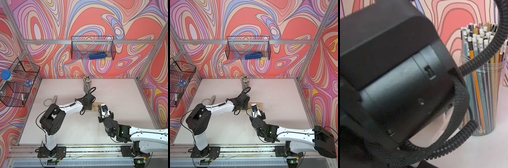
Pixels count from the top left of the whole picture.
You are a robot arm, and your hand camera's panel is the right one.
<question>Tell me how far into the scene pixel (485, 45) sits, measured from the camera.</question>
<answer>36.3 centimetres</answer>
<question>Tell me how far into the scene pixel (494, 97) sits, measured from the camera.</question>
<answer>41.8 centimetres</answer>
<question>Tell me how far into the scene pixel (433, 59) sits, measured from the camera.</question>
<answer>14.7 centimetres</answer>
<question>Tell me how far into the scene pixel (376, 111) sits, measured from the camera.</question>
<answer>14.5 centimetres</answer>
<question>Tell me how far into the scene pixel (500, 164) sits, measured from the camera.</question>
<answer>39.2 centimetres</answer>
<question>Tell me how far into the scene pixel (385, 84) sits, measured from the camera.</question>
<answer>14.6 centimetres</answer>
